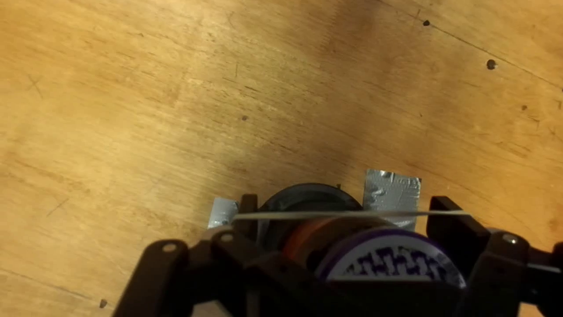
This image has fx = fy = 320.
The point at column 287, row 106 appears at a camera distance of 25.6 centimetres.
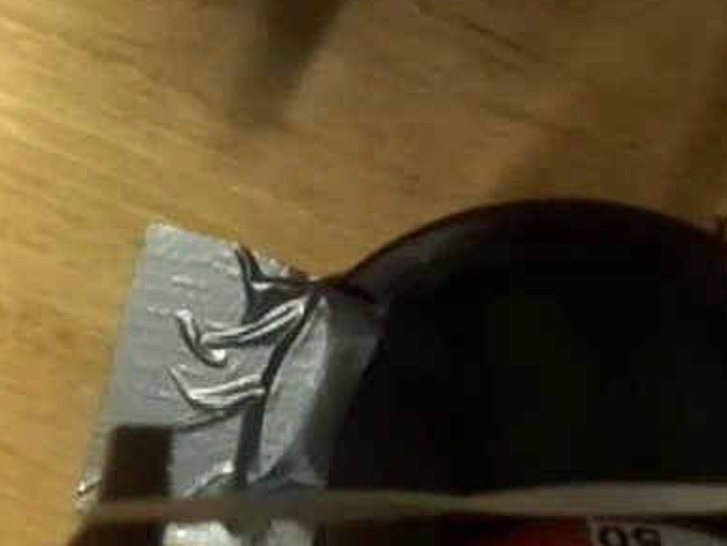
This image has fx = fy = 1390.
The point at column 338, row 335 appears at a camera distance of 24.6 centimetres.
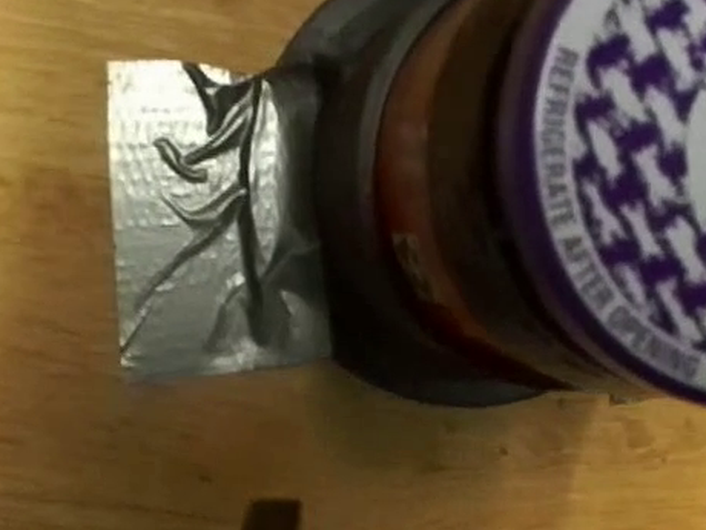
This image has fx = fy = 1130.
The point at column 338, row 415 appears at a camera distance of 26.1 centimetres.
